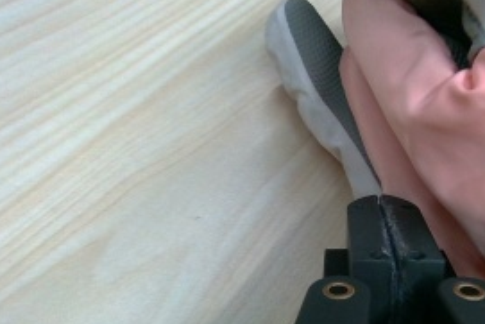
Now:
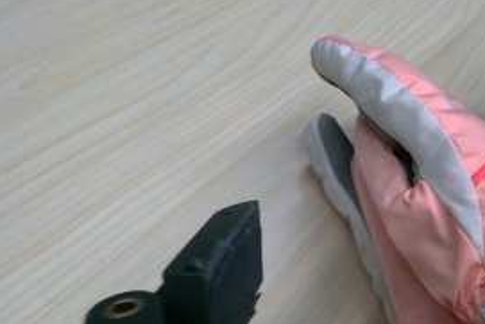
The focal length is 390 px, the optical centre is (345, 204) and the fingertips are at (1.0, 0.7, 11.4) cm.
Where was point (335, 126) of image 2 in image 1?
[312, 13]
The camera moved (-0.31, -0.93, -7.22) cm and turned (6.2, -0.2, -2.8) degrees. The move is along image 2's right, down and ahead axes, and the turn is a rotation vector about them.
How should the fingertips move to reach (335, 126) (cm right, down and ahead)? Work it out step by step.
Match in image 1: (312, 13)
Lens distortion: small
With the camera's turn undone = (312, 13) rotated by (-6.2, 0.2, 2.8) degrees = (323, 62)
Disparity in y = 62 - 126 = -64 px
Pixels from centre = 62 - 204 = -142 px
Depth = (focal length · move down - pixels from centre · move ahead) / disparity = (390 · (-0.93) - (-142) · (-7.22)) / (-64) = (-362.7 - 1025.24) / (-64) = -1387.94 / (-64) = 21.7 cm
Right of the camera = (x - centre x) · depth / focal length = (335 - 345) · 21.7 / 390 = -0.6 cm
Down from the camera = (y - centre y) · depth / focal length = (126 - 204) · 21.7 / 390 = -4.3 cm
From the fingertips = (right, down, depth) - fingertips = (-0.6, -4.3, 21.7) - (1.0, 0.7, 11.4) = (-1.6, -5.0, 10.3) cm
If I closed now, would that point be between the fingertips? no
